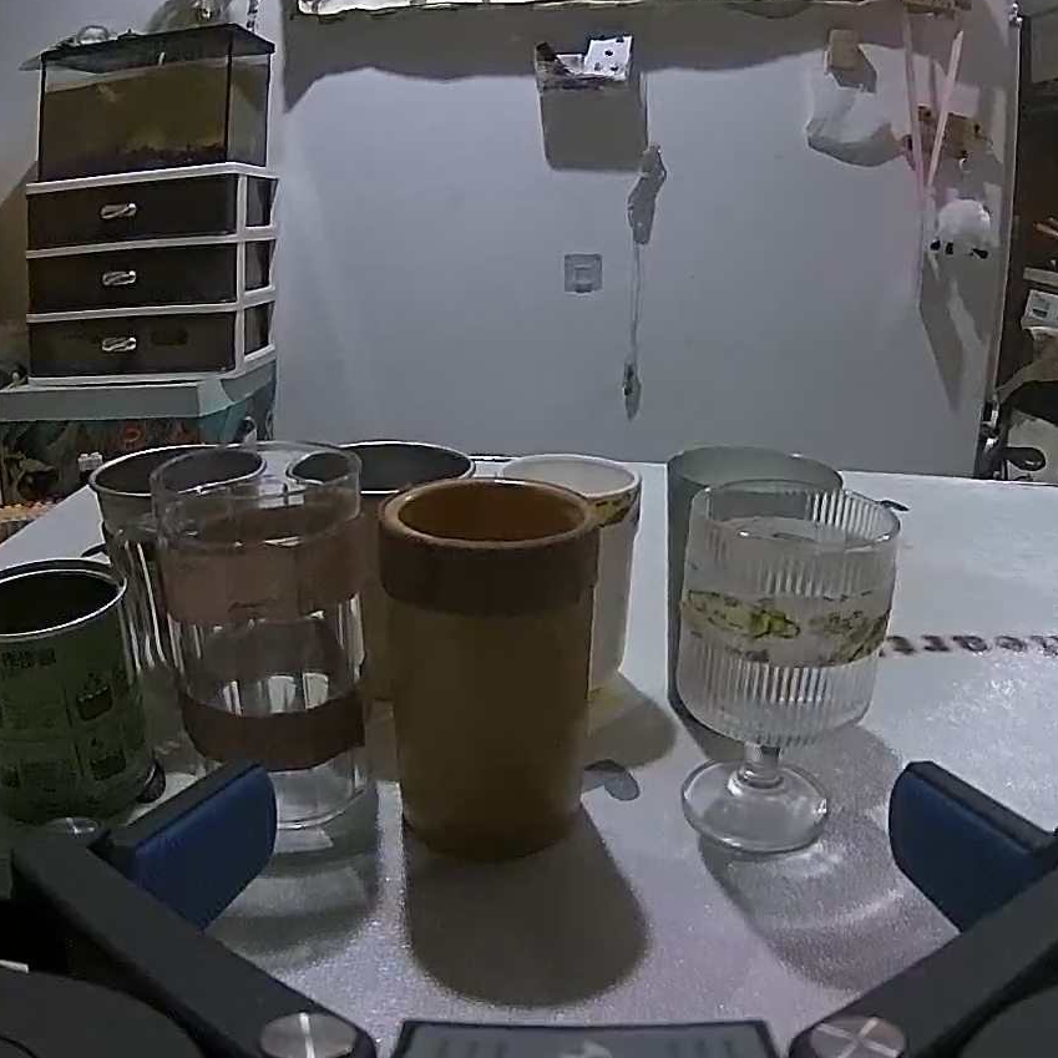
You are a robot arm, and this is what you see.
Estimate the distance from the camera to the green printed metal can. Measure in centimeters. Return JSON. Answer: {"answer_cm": 28.9}
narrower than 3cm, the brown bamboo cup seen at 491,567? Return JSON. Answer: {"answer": false}
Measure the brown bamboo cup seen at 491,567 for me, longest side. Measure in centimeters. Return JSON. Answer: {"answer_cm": 13.5}
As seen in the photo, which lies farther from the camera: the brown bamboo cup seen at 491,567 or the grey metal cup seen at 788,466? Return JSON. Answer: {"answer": "grey metal cup"}
